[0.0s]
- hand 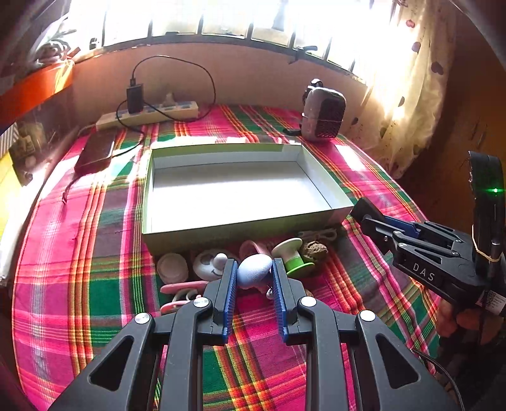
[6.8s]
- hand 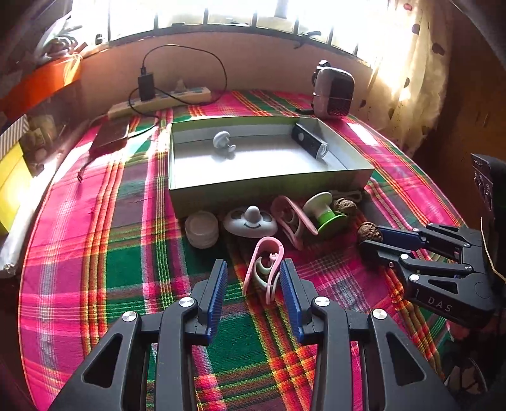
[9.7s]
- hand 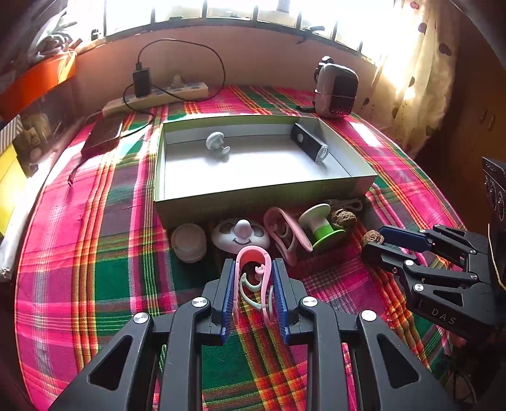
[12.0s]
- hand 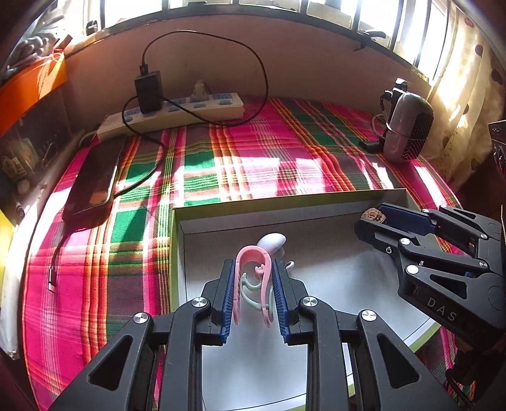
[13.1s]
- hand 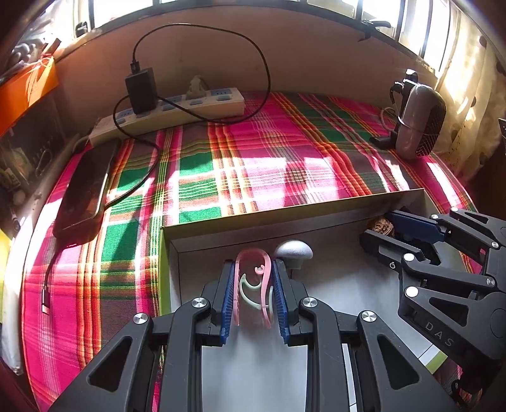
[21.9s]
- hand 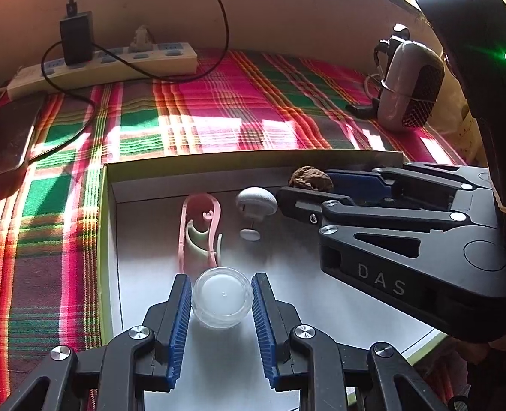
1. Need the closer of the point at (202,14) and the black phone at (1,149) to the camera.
The black phone at (1,149) is the nearer one.
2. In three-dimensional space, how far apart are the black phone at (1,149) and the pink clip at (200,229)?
Approximately 0.199 metres.
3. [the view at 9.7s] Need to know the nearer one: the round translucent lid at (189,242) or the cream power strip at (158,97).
The round translucent lid is nearer.
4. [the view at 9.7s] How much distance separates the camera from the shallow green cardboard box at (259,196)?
0.164 metres or so.
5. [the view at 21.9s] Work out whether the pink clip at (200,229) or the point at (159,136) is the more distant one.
The point at (159,136), it's more distant.
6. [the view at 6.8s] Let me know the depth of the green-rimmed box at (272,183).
Looks like 0.177 metres.
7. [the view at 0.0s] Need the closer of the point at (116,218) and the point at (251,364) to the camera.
The point at (251,364).
